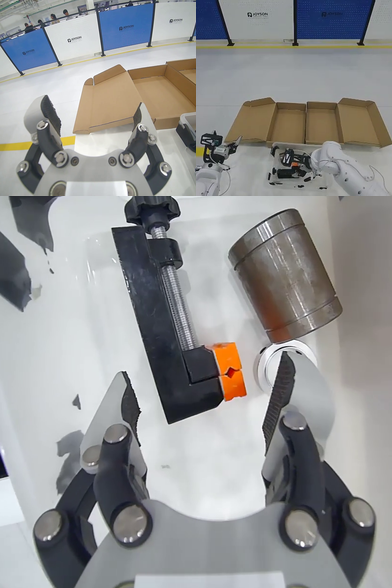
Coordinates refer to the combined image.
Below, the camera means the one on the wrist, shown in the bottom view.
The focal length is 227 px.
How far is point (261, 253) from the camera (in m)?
0.13
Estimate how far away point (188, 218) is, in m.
0.17
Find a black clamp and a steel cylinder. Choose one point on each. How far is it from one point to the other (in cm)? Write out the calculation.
Black clamp: pixel (155, 320), depth ≈ 12.1 cm
Steel cylinder: pixel (284, 275), depth ≈ 13.0 cm
Gap across the image ≈ 7.7 cm
Depth gap = 13.0 − 12.1 = 0.9 cm
Straight-line distance = √(gap across the image² + depth gap²) = √(7.7² + 0.9²) = 7.8 cm
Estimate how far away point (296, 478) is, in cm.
7.0
